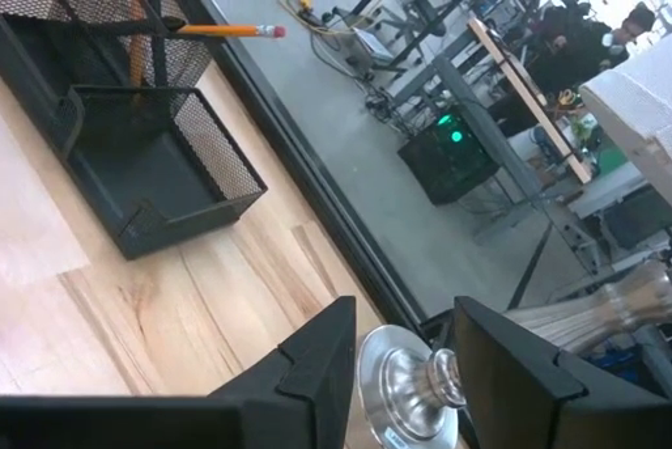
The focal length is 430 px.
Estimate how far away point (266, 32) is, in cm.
31.3
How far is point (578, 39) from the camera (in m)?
2.77
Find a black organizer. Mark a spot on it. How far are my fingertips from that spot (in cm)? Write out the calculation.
Where the fingertips would meet: at (405, 309), depth: about 10.9 cm
Black organizer: at (170, 183), depth: about 33.8 cm
Ahead = object depth - fingertip depth = 33.8 - 10.9 = 22.9 cm
Right of the fingertips: about -16.6 cm
Down from the fingertips: about -6.2 cm
Total distance = sqrt(ahead^2 + right^2 + down^2) = sqrt(22.9^2 + (-16.6)^2 + (-6.2)^2) = 29.0 cm
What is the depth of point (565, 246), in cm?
472.0
